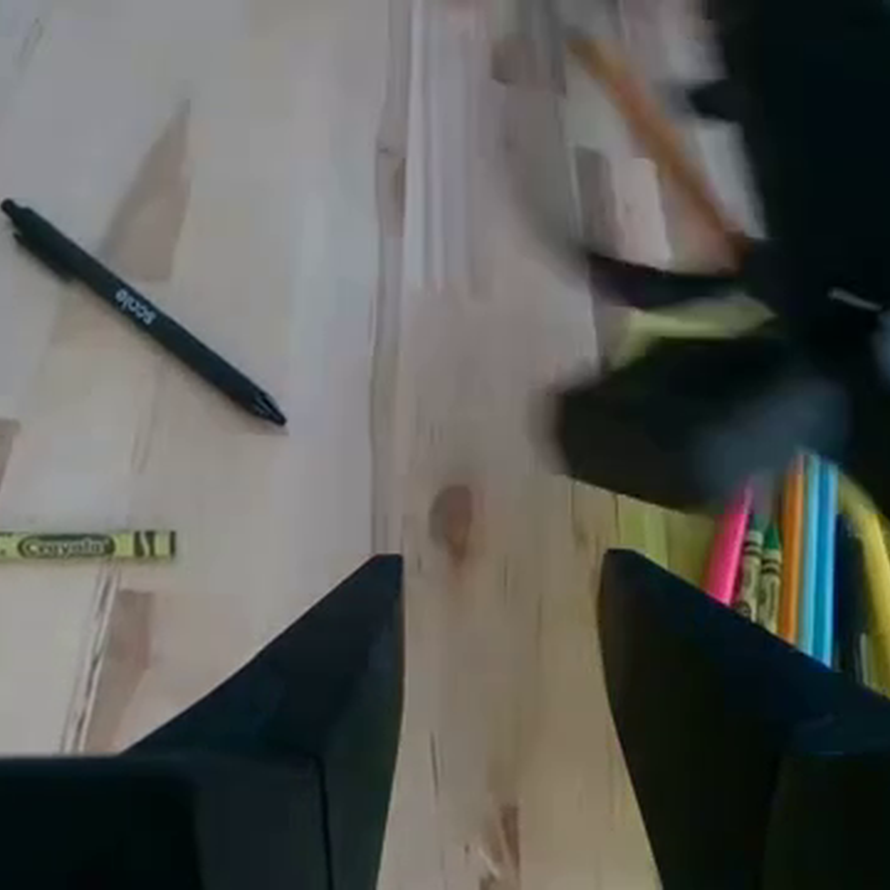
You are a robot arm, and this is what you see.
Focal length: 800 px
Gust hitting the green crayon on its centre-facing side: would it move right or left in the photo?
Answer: Left.
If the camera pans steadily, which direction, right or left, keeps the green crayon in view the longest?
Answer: Left.
